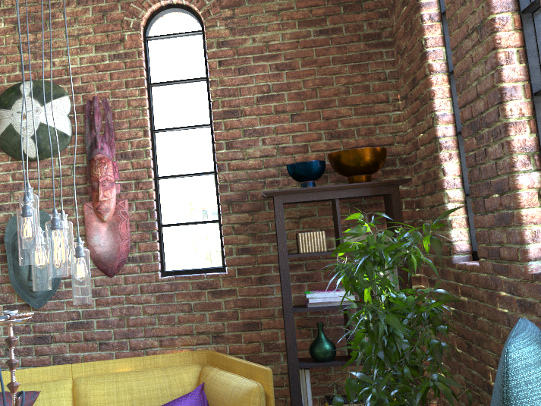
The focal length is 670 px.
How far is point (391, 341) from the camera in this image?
9.51 feet

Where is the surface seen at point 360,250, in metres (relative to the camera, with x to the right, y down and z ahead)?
(0.37, 0.19, 2.90)

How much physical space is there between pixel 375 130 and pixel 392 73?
14.5 inches

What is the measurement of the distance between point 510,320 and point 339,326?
1.49 metres

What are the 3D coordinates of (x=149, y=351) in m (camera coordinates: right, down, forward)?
(-0.74, 0.92, 4.11)

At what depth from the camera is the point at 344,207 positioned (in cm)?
418

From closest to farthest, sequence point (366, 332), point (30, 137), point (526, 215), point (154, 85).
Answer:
point (526, 215), point (366, 332), point (30, 137), point (154, 85)

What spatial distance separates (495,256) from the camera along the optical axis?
9.39ft

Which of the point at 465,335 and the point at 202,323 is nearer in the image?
the point at 465,335

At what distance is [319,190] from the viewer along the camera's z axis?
12.5 feet

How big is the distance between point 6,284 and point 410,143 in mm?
2640

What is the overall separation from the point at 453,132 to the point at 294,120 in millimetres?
1029

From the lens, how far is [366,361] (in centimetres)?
306

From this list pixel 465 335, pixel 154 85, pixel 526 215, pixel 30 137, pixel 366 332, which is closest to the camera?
pixel 526 215

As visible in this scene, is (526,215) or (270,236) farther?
(270,236)

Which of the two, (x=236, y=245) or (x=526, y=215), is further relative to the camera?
(x=236, y=245)

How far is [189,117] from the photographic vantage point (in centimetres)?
432

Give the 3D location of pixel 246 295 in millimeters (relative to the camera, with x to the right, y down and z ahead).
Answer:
(-145, 563, 4143)

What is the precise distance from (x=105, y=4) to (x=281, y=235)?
1.92 metres

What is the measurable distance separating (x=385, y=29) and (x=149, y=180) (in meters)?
1.74

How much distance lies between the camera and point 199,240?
428cm

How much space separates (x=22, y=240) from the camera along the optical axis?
2471 mm

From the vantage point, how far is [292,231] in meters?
4.17
